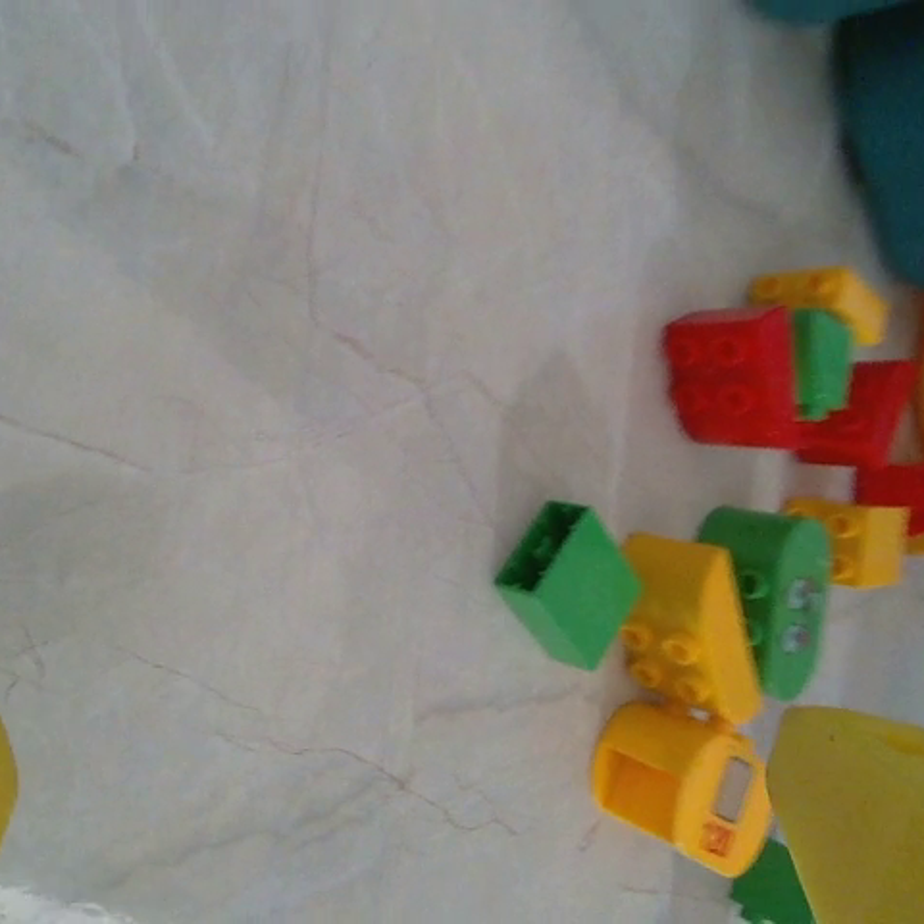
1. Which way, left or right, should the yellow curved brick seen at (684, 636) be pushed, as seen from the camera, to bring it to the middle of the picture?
left
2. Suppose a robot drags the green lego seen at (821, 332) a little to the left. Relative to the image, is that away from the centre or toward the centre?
toward the centre
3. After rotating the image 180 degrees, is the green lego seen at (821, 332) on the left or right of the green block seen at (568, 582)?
left
